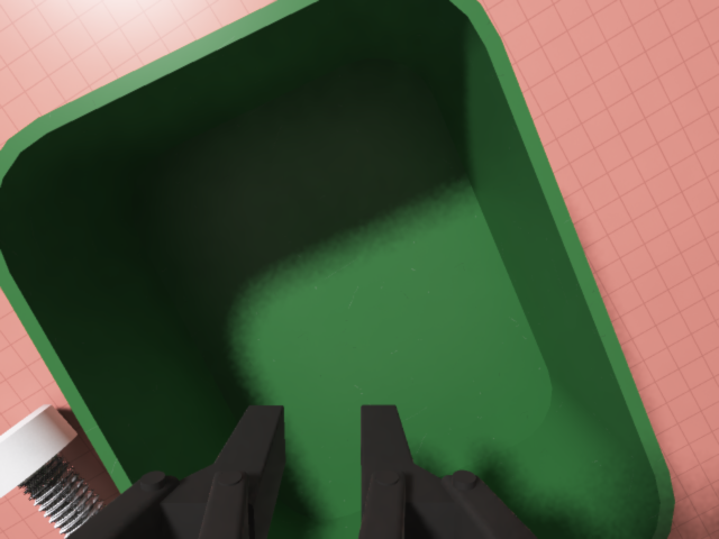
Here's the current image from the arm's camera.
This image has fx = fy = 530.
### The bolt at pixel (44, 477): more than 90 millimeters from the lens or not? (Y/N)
Y

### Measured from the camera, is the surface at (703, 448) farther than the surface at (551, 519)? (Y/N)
Y

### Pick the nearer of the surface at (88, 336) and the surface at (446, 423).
the surface at (88, 336)

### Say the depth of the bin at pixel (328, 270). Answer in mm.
228 millimeters

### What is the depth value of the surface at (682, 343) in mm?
237 millimeters

